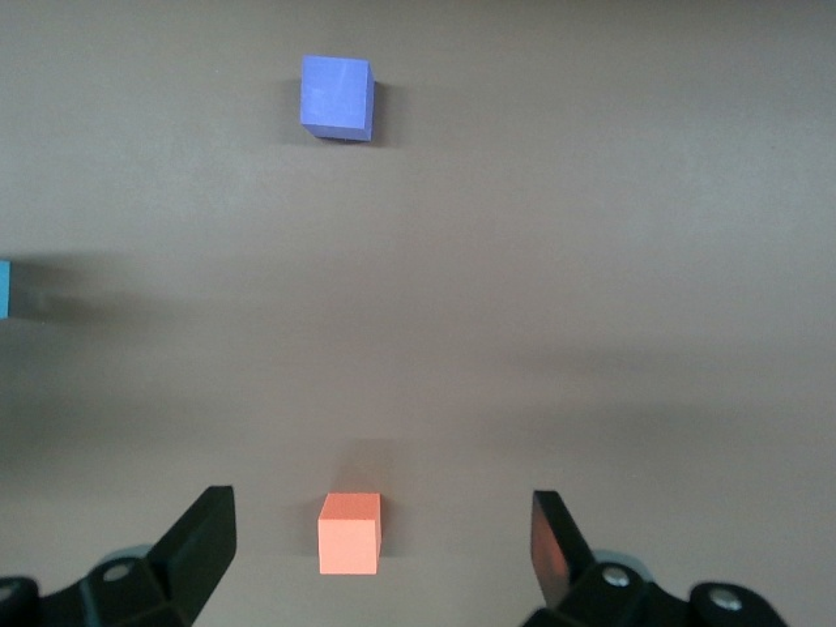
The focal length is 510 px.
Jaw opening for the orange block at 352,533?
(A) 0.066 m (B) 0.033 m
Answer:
(A)
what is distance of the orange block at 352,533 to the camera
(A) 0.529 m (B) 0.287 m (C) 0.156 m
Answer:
(A)
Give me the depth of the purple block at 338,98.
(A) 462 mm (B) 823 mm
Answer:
(A)
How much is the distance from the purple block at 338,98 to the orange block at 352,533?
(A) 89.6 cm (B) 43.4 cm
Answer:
(B)
